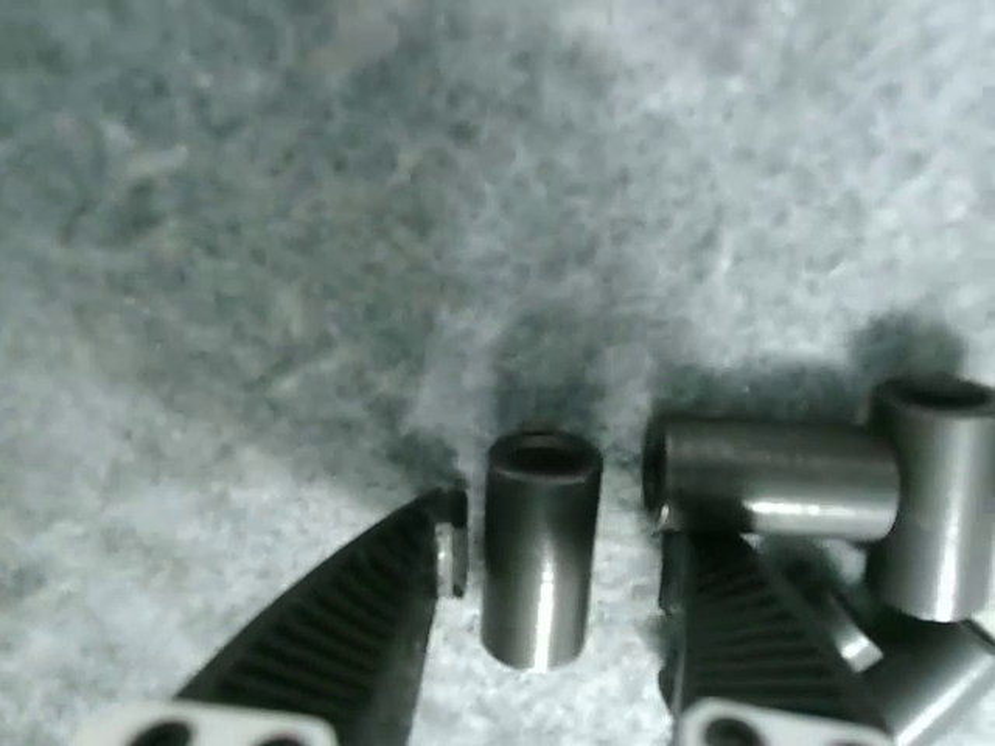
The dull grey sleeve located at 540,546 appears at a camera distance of 11.0 centimeters.
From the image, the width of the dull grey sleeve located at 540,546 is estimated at 1.8 centimeters.
